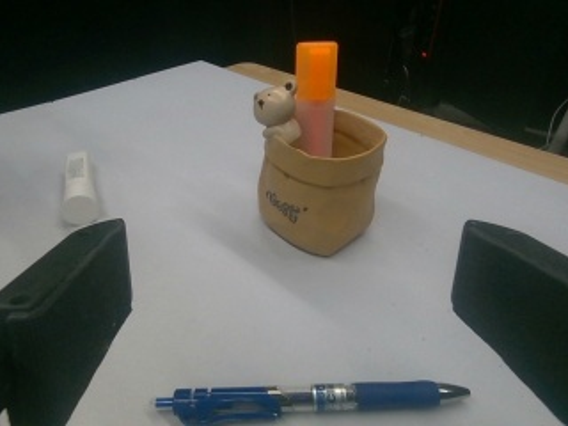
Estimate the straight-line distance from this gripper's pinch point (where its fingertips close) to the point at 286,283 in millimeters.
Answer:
141

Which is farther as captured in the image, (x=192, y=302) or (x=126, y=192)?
(x=126, y=192)

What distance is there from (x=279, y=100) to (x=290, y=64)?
4.576 ft

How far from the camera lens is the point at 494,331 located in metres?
0.084

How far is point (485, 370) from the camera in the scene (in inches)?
8.11

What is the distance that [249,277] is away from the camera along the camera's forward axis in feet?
0.822

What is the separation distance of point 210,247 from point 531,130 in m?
1.739

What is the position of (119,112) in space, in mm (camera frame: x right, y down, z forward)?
(-206, -126, 465)

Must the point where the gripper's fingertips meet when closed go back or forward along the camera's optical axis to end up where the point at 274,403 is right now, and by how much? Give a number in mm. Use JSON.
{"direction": "forward", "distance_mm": 65}

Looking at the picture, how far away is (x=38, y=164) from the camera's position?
14.15 inches

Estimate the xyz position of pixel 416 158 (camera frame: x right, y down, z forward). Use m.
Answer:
(0.127, -0.052, 0.385)

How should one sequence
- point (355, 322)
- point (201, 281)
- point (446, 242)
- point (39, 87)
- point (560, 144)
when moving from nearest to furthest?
point (355, 322)
point (201, 281)
point (446, 242)
point (39, 87)
point (560, 144)

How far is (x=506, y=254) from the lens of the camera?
0.080 m

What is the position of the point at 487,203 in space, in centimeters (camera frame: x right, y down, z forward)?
(16.4, -0.8, 32.8)

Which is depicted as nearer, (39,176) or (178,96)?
(39,176)

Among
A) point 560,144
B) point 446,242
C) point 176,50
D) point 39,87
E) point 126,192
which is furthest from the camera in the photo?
point 560,144

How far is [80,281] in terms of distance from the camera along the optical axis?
0.220 ft

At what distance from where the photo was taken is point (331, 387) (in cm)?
18.4

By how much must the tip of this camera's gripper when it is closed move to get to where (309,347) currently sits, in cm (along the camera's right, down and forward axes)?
(1.5, 6.6, 9.9)

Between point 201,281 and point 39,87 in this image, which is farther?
point 39,87

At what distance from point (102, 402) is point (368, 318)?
0.488 feet

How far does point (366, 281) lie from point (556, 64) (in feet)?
5.305

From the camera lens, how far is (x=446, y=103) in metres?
1.973

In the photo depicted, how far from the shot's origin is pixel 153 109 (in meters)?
0.474

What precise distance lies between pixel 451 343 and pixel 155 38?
1.084 metres

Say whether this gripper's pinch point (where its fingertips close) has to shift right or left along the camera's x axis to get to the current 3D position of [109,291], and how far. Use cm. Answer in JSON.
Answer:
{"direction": "left", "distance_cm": 3.5}

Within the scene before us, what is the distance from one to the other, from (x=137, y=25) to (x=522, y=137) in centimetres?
149.8
